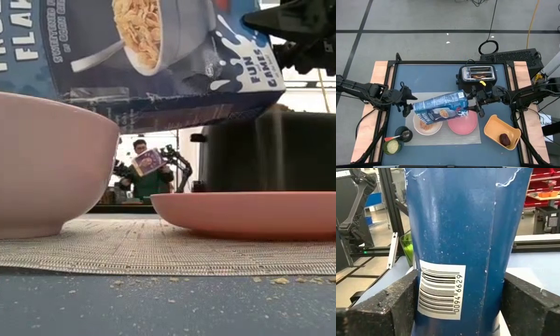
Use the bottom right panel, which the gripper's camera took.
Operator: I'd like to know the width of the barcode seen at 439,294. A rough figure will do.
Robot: 2 centimetres
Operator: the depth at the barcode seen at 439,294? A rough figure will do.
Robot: 8 centimetres
